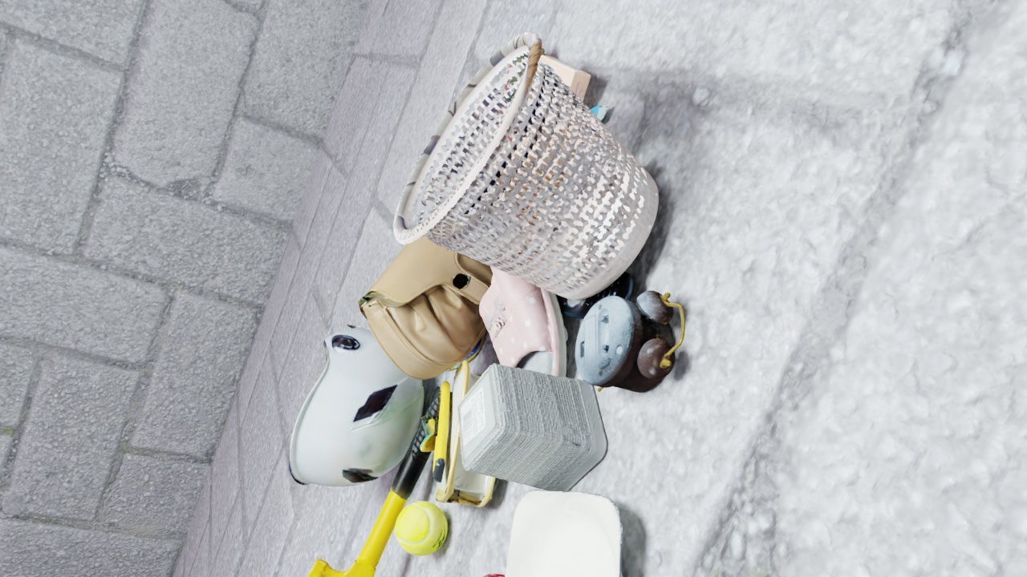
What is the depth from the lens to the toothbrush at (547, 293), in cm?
85.6
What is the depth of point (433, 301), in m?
0.867
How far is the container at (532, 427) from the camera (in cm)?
71.1
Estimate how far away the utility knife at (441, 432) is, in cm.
88.6
